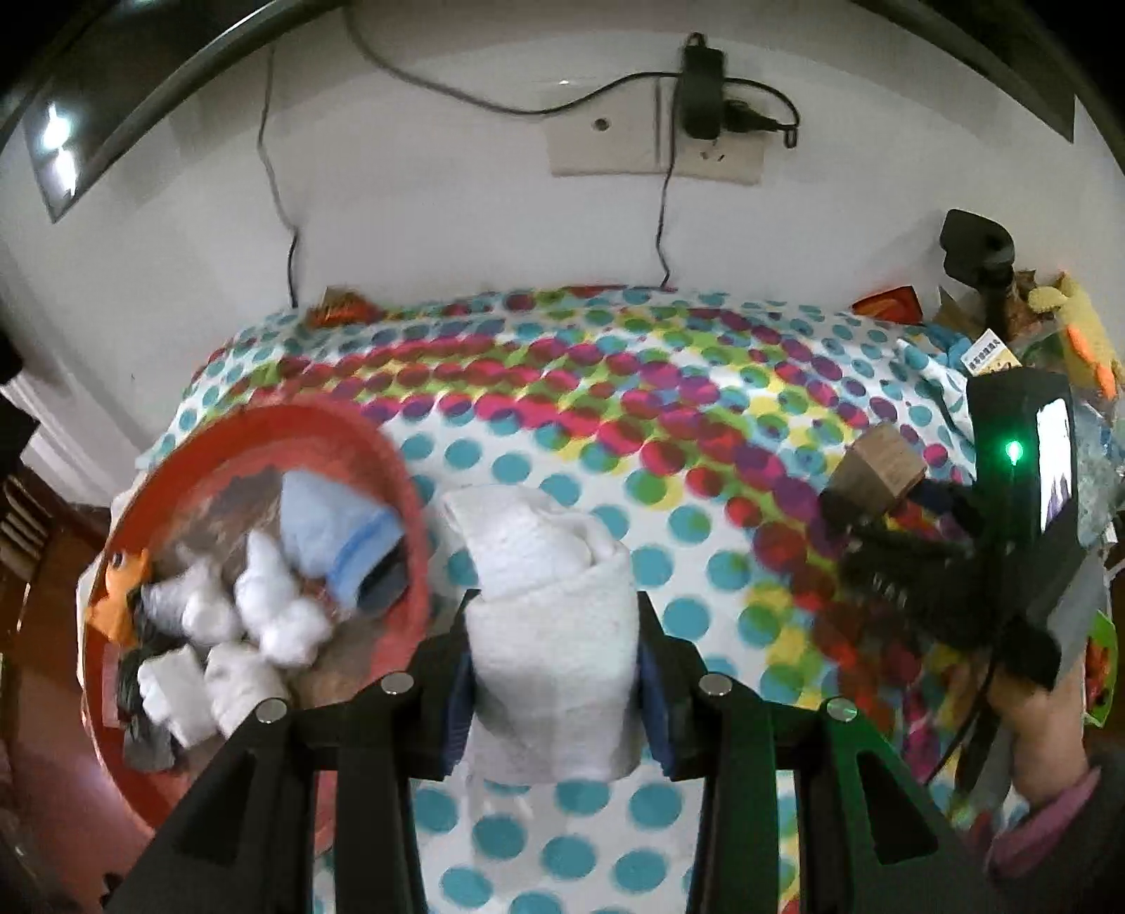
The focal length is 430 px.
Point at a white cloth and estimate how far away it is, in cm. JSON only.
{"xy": [553, 623], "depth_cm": 8.7}
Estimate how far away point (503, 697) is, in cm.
8.4
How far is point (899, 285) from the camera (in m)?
0.298
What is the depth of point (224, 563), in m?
0.234
